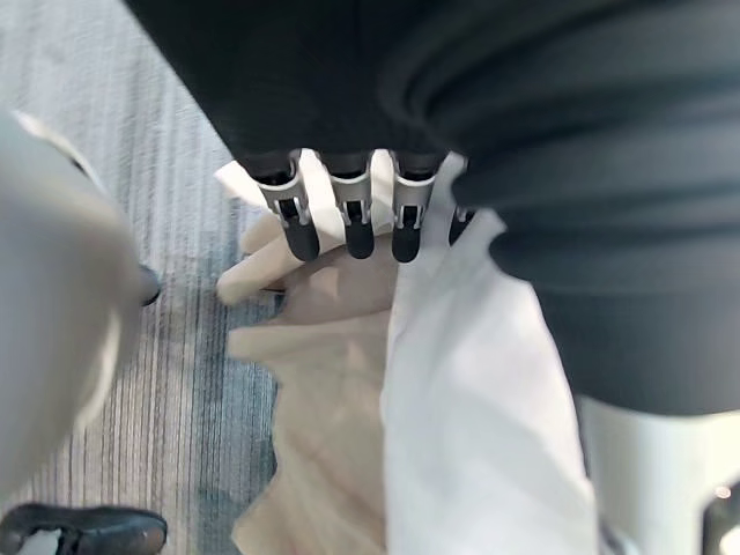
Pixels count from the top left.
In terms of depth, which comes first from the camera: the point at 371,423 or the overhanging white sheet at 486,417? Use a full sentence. From the camera's viewpoint, the closer of the point at 371,423 and the overhanging white sheet at 486,417 is the overhanging white sheet at 486,417.
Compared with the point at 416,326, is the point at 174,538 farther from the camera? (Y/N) Y
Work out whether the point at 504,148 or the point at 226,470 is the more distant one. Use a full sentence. In terms of distance to the camera, between the point at 504,148 and the point at 226,470 the larger belongs to the point at 226,470.
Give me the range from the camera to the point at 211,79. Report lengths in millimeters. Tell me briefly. The point at 211,79 sits 68mm from the camera.
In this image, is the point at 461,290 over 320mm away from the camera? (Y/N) N
